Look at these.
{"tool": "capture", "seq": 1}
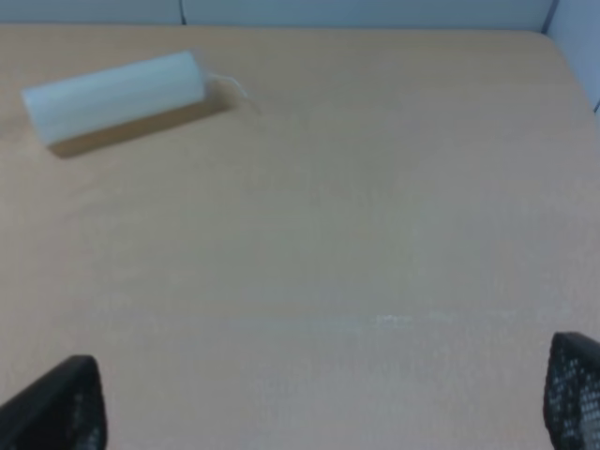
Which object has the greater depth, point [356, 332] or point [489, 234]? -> Point [489, 234]
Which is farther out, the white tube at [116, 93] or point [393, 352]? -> The white tube at [116, 93]
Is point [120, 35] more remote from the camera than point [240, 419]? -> Yes
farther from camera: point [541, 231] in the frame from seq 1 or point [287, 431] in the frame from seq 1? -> Point [541, 231] in the frame from seq 1
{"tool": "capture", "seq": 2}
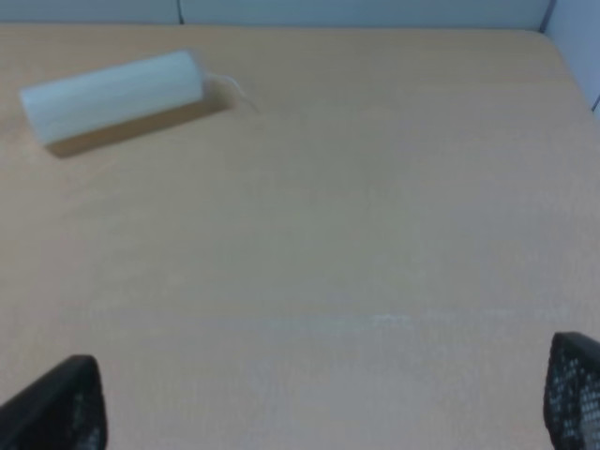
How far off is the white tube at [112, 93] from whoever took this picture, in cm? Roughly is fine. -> 48 centimetres
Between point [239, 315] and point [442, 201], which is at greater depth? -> Point [442, 201]
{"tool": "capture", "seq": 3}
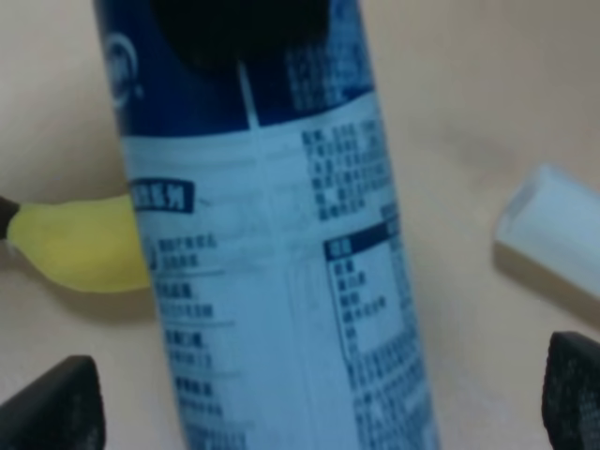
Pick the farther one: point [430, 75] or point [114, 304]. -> Point [430, 75]
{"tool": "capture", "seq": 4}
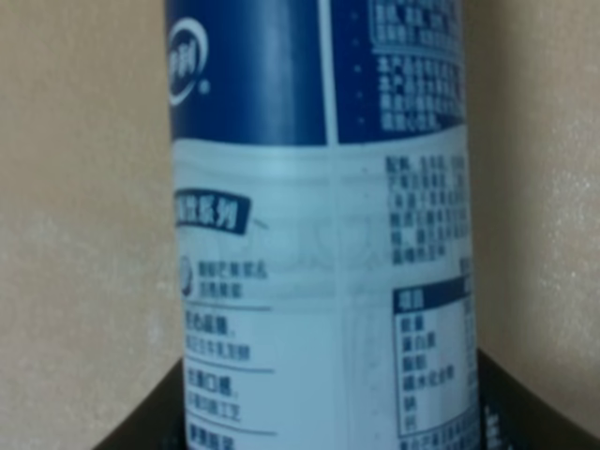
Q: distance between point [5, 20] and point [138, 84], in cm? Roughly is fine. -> 4 centimetres
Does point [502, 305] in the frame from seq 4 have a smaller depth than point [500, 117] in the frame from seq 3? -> Yes
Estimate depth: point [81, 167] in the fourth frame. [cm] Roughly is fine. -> 14 centimetres
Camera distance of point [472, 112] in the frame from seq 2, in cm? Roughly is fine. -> 57 centimetres
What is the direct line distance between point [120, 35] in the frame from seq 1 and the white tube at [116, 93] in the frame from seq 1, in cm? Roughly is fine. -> 17 centimetres
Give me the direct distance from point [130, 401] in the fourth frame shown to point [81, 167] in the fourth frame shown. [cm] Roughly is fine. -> 6 centimetres
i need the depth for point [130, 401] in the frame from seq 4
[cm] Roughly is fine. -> 15 centimetres
